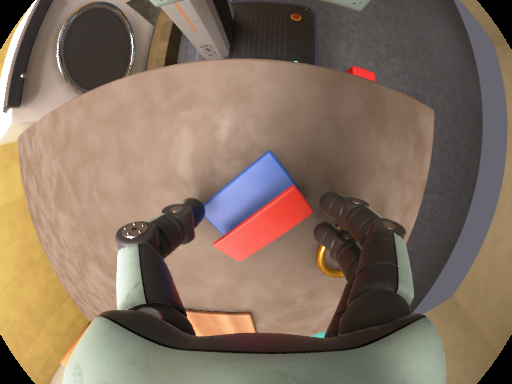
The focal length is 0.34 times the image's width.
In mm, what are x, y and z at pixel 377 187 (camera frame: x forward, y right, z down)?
(169, 139, -5)

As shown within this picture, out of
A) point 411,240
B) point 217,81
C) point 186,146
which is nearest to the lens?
point 217,81

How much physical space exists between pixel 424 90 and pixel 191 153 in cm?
167.6

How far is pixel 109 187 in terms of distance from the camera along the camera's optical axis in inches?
7.06

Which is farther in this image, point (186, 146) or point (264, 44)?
point (264, 44)

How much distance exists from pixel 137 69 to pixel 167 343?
1124 mm

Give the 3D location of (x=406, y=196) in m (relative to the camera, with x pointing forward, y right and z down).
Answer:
(0.171, 0.196, 0.006)

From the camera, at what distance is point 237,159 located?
0.544ft

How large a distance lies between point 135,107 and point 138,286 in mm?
187

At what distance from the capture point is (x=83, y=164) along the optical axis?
170 mm

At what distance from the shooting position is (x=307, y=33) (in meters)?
0.540

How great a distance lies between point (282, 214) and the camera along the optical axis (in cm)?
14.7

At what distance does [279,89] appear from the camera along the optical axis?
0.144 m

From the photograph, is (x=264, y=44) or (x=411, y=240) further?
(x=411, y=240)

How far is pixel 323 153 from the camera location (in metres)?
0.161

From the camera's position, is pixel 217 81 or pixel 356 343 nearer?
pixel 356 343

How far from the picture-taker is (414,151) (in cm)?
15.3

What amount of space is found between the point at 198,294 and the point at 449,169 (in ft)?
6.764

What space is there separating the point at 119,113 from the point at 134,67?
0.879 metres

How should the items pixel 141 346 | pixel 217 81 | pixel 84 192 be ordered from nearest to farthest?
pixel 141 346
pixel 217 81
pixel 84 192

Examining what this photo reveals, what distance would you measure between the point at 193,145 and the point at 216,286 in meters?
0.188

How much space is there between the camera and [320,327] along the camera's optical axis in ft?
0.839

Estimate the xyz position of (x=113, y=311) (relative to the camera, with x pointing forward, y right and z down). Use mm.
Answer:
(27, -37, 31)
